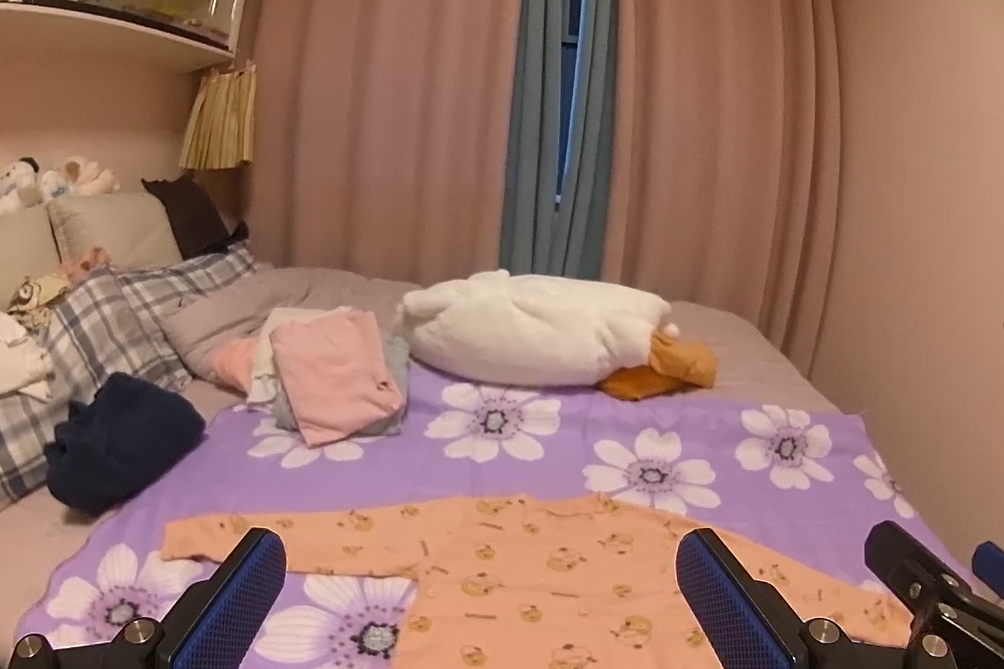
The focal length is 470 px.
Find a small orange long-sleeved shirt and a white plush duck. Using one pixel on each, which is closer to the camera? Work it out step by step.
Small orange long-sleeved shirt: at (545, 643), depth ≈ 42.7 cm
White plush duck: at (537, 325), depth ≈ 82.1 cm
Comparison: 42.7 < 82.1
Closer to the camera: small orange long-sleeved shirt
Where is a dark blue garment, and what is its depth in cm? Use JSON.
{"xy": [117, 440], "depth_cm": 56.1}
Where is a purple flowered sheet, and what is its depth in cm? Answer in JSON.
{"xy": [545, 440], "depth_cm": 81.9}
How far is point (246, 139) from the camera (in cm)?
129.7
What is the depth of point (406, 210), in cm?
153.4
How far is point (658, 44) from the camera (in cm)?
115.2
